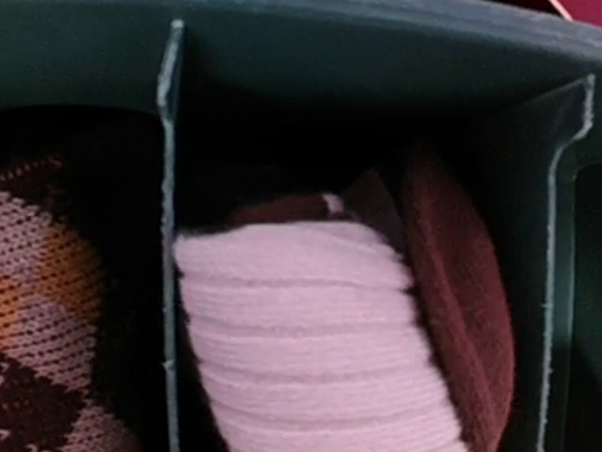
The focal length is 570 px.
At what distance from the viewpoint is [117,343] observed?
97 millimetres

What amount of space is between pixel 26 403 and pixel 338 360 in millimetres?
53

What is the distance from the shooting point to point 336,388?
2.67 inches

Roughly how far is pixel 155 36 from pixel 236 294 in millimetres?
33

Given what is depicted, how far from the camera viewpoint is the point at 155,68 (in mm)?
79

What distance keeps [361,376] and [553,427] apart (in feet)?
0.41

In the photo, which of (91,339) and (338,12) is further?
(91,339)

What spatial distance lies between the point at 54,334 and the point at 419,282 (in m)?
0.06

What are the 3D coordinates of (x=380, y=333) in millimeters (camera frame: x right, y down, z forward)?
(10, 13, 70)

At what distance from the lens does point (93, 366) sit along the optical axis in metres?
0.09

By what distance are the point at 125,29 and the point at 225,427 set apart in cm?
5.1

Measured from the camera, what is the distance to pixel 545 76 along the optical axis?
0.08 meters

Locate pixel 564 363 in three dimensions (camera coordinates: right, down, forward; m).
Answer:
(0.079, 0.043, 0.159)

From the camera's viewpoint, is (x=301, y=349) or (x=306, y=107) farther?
(x=306, y=107)

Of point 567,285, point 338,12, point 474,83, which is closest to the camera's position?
point 338,12

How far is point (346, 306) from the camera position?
7.0 centimetres

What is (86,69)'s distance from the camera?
7.8 cm

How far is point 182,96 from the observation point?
91 mm

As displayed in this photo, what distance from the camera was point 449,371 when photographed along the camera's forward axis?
0.239 feet

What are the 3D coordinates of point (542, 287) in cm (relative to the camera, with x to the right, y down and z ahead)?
(3.9, 1.0, 8.7)

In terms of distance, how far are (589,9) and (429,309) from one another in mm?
145

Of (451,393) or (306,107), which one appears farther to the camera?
(306,107)

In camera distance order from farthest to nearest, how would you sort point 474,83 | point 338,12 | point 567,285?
point 567,285
point 474,83
point 338,12
